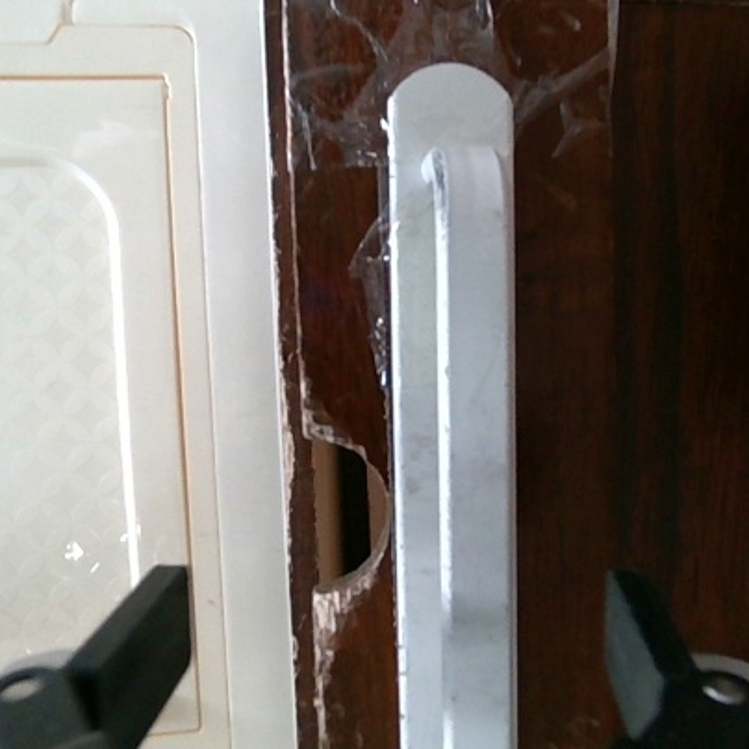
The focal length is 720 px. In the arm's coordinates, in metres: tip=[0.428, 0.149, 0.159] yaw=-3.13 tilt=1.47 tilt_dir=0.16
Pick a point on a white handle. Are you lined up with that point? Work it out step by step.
White handle: pixel (453, 471)
Spot straight below the gripper: right of the picture
Error right in the picture ≈ 0.012 m (as if seen from straight overhead; perspective puts the point's pixel left of the landing spot)
Error up in the picture ≈ 0.025 m
Picture right, in the arm's axes = (cos(yaw), sin(yaw)) = (cos(-3.13), sin(-3.13)) = (-1.000, -0.012)
Picture up, in the arm's axes = (-sin(yaw), cos(yaw)) = (0.012, -1.000)
Move = error right × picture right + error up × picture up = 0.012 × (-1.000, -0.012) + 0.025 × (0.012, -1.000) = (-0.012, -0.025) m
Goal = tip + move = (0.428, 0.149) + (-0.012, -0.025) = (0.416, 0.124) m
Distance to move = √((-0.012)² + (-0.025)²) = 0.028 m
Lined up (within 0.02 m)? 0.028 ≥ 0.02, so no
